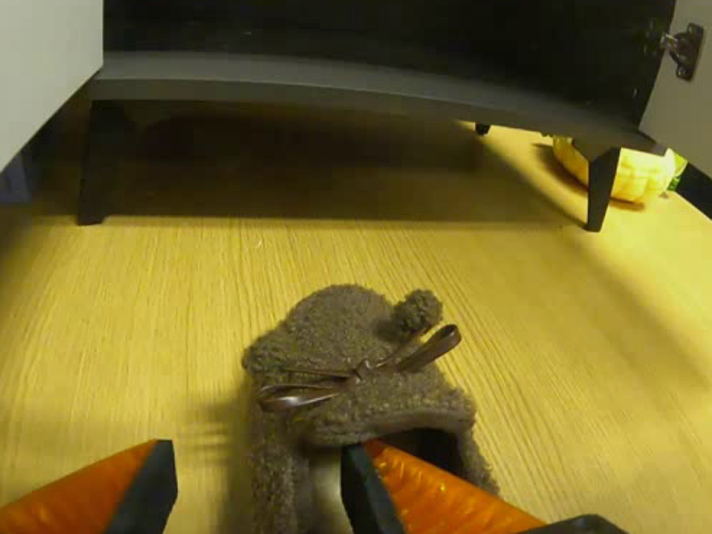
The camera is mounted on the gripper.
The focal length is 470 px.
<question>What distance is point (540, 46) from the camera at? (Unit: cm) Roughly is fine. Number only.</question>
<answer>47</answer>
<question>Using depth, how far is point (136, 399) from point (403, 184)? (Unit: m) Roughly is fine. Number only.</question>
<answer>0.32</answer>
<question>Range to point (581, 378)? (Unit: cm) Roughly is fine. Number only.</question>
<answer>28</answer>
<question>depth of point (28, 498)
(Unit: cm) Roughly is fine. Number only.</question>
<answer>8</answer>
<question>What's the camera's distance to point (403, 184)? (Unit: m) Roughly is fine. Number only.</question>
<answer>0.44</answer>
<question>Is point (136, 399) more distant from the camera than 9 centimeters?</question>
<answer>Yes</answer>
